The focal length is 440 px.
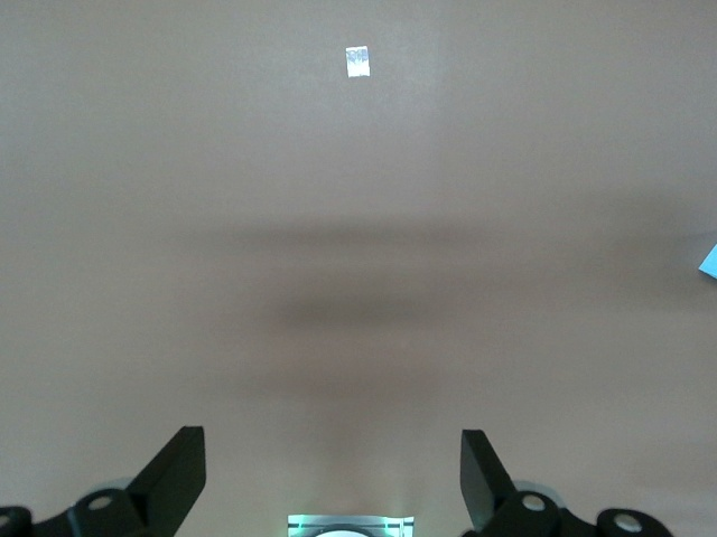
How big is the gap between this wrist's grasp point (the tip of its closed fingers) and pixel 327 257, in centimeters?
37.9

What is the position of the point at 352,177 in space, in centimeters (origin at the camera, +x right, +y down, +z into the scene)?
(-1.1, -11.1, 50.3)

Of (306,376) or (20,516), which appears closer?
(20,516)

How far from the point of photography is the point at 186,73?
465mm

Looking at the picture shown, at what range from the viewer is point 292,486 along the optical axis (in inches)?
25.29

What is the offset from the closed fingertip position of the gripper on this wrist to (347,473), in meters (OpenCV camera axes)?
(-0.010, 0.232, 0.470)

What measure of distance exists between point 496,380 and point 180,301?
0.43 meters

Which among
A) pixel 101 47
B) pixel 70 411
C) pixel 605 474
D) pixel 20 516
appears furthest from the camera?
pixel 605 474

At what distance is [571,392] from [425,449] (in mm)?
219

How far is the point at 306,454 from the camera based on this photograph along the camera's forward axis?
2.047 feet

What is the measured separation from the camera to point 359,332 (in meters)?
0.56

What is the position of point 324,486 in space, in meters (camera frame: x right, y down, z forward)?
(-0.056, 0.317, 0.642)

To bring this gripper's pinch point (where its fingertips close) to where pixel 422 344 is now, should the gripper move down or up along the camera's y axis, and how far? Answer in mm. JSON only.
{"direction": "down", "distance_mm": 31}

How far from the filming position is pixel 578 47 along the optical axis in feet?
1.51

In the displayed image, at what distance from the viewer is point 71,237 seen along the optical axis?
522mm

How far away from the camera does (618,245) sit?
1.740 feet

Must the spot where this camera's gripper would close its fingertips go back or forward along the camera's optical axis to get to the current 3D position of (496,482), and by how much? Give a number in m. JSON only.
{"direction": "back", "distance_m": 0.049}

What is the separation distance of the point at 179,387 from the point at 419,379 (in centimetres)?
32.5

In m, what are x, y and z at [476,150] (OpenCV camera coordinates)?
(0.131, -0.140, 0.494)

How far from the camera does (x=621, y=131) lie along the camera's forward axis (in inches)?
19.21

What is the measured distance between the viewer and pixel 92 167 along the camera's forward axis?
49.6 centimetres

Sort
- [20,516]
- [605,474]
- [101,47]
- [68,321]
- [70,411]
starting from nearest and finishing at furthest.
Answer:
[20,516]
[101,47]
[68,321]
[70,411]
[605,474]

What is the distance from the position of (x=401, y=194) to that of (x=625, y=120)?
26.4cm

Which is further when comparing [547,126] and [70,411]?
[70,411]

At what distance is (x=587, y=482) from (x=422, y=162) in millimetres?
532

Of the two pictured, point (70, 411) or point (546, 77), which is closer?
point (546, 77)

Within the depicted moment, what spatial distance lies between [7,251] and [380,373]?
0.49 m
